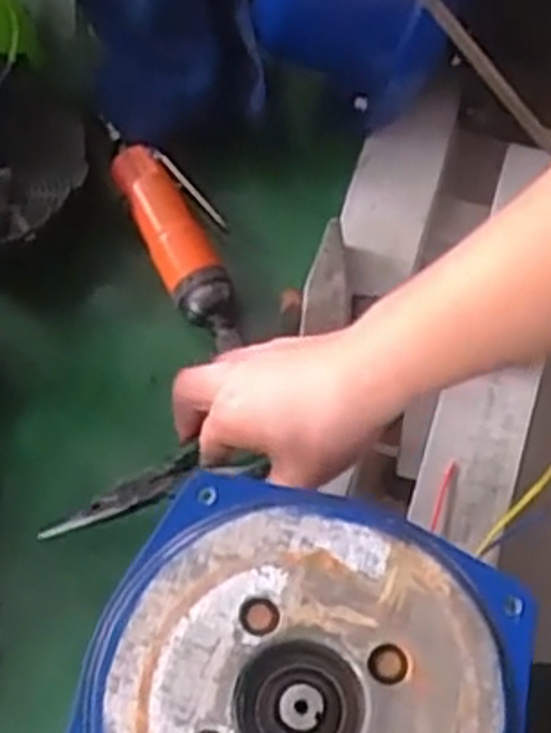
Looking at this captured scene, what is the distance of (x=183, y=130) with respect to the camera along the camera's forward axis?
29.00 inches

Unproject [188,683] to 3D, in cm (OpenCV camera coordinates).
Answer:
(-4.0, 14.8, 46.2)

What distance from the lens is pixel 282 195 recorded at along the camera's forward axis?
0.767 meters

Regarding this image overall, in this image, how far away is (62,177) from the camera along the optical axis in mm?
774

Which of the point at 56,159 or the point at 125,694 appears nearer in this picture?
the point at 125,694

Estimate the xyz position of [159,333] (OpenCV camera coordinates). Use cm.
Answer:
(-8.1, -2.3, 71.9)

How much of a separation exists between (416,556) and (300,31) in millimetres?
380

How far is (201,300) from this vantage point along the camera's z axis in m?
0.679

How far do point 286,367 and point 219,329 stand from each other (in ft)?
0.529

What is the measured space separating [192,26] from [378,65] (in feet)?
0.419

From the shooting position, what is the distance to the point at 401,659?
46.7cm

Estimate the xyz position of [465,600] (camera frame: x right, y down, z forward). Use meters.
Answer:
(0.091, 0.112, 0.473)

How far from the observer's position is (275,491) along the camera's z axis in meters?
0.498

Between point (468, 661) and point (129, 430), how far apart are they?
31.5 centimetres

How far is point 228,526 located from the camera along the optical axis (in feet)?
1.606

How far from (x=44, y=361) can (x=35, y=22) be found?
10.44 inches

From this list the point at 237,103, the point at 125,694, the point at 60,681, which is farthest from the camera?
the point at 237,103

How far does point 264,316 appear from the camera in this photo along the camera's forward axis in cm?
69.2

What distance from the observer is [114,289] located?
740 mm

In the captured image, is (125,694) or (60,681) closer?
(125,694)

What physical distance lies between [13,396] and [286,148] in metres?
0.268

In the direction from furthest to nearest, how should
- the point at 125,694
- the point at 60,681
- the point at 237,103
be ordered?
the point at 237,103, the point at 60,681, the point at 125,694
